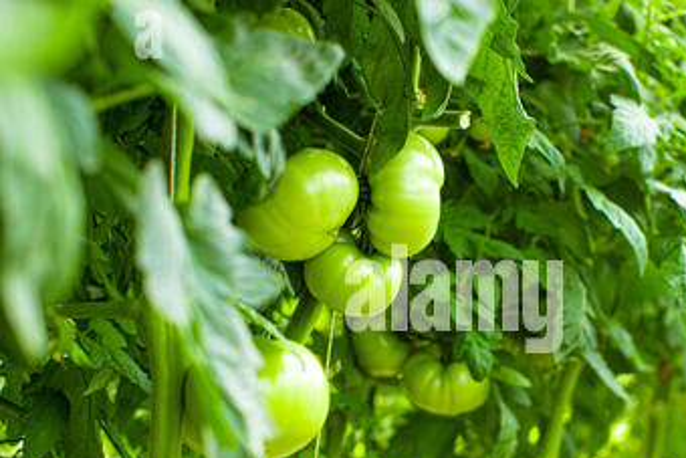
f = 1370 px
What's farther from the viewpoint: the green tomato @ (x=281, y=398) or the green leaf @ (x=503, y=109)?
green leaf
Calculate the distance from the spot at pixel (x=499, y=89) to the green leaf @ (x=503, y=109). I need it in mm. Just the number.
13
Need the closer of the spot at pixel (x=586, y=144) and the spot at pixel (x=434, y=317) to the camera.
spot at pixel (x=434, y=317)
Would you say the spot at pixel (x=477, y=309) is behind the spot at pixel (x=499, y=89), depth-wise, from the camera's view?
Yes.
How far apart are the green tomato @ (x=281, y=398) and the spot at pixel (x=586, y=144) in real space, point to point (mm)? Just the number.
568
